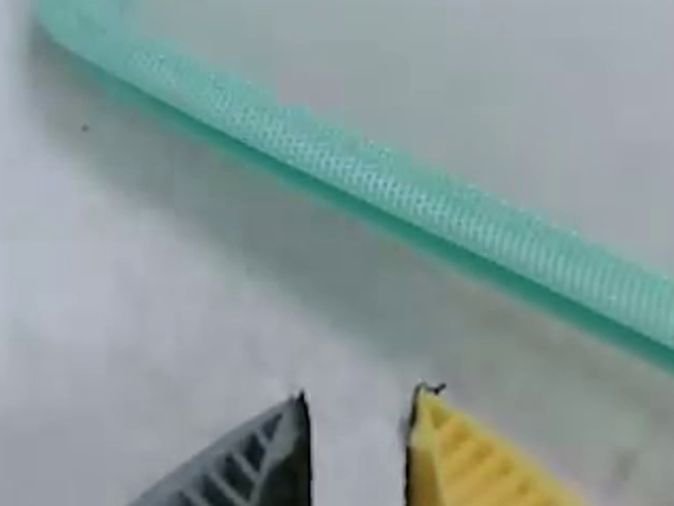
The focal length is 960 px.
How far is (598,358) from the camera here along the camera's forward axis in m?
0.183

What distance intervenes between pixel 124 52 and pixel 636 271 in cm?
11.7

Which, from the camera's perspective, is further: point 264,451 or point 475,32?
point 475,32

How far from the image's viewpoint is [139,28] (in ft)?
0.724

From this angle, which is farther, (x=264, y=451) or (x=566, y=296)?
(x=566, y=296)

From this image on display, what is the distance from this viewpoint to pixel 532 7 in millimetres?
205

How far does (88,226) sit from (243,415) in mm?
55

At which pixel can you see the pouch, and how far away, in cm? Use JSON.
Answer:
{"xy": [549, 251], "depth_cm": 17.8}

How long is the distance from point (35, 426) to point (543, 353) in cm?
10.5

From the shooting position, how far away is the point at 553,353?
0.185 metres

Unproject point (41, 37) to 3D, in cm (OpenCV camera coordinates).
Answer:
(-6.7, -4.9, 22.4)

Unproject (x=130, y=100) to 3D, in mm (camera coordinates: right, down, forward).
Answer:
(-45, -33, 216)

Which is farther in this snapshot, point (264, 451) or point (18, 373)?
point (18, 373)

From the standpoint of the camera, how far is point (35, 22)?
22.6 centimetres

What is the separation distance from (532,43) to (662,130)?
0.108ft

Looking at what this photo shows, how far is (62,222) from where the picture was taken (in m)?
0.211

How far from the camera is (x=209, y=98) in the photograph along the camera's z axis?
0.663 ft

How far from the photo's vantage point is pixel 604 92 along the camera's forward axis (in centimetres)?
19.7
